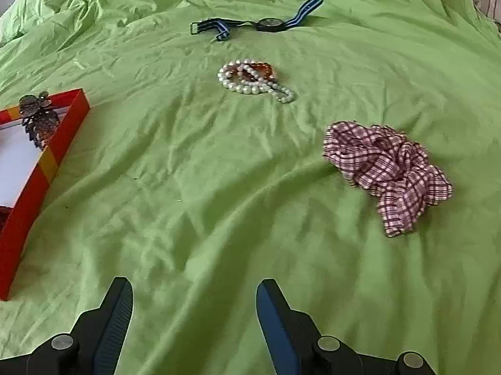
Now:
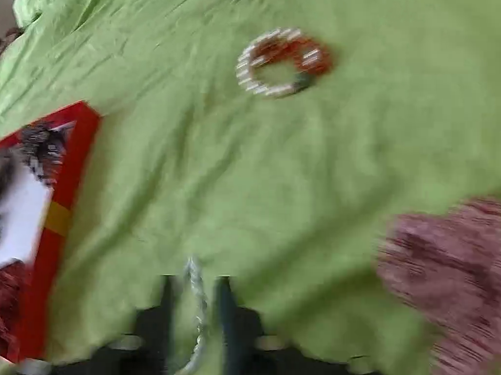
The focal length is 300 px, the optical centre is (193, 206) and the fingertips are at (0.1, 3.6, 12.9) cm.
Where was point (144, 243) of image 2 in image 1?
[135, 179]
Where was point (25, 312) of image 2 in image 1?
[2, 241]
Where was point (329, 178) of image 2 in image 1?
[279, 134]
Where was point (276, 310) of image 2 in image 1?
[253, 201]
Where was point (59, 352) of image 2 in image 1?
[35, 276]
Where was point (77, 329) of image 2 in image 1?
[60, 250]
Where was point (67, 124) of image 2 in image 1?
[61, 108]
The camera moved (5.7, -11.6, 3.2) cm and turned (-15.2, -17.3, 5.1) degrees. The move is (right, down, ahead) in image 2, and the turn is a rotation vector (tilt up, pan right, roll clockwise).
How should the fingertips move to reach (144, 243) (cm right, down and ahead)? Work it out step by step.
In image 1: (135, 179)
Lens distortion: small
With the camera's turn undone = (135, 179) rotated by (15.2, 17.3, -5.1) degrees = (220, 97)
Disparity in y = 97 - 243 = -146 px
Pixels from centre = 97 - 206 = -109 px
Depth = (focal length * move down - pixels from centre * move ahead) / disparity = (300 * (-11.6) - (-109) * 3.2) / (-146) = (-3480 - (-348.8)) / (-146) = -3131.2 / (-146) = 21.4 cm
Right of the camera = (x - centre x) * depth / focal length = (144 - 193) * 21.4 / 300 = -3.5 cm
Down from the camera = (y - centre y) * depth / focal length = (243 - 206) * 21.4 / 300 = 2.6 cm
Offset = (right, down, depth) - fingertips = (-3.5, 2.6, 21.4) - (0.1, 3.6, 12.9) = (-3.6, -1.0, 8.5) cm
Between the fingers? no
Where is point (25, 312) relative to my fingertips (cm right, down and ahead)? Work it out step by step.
In image 1: (2, 241)
Lens distortion: too large to triangulate
Depth by eye: about 21.0 cm
Right of the camera: about -14.1 cm
Down from the camera: about 8.8 cm
Offset = (right, down, depth) - fingertips = (-14.1, 8.8, 21.0) - (0.1, 3.6, 12.9) = (-14.2, 5.2, 8.1) cm
Between the fingers? no
